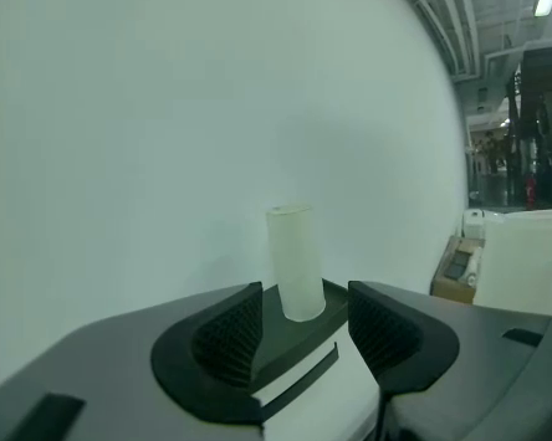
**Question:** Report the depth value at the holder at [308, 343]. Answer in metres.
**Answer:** 0.133 m

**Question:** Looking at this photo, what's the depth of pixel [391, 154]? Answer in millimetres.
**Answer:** 397 mm

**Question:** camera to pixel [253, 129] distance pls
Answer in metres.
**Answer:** 0.209 m

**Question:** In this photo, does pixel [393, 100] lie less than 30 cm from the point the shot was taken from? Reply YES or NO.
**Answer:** NO

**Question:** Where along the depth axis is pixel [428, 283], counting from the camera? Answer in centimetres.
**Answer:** 68.7 cm

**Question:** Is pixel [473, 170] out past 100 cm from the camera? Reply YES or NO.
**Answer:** YES

